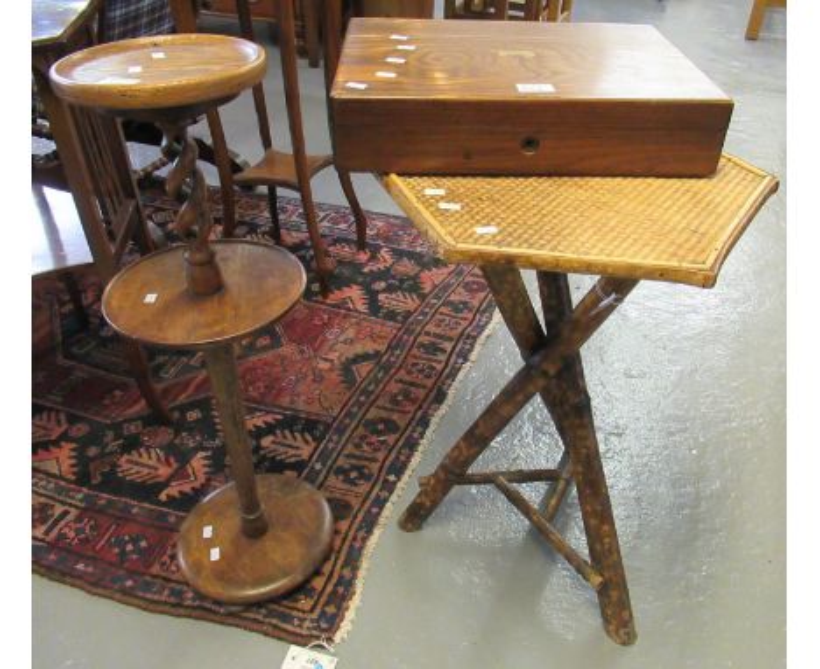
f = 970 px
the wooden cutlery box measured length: 0.49 m
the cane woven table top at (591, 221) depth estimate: 1.12 m
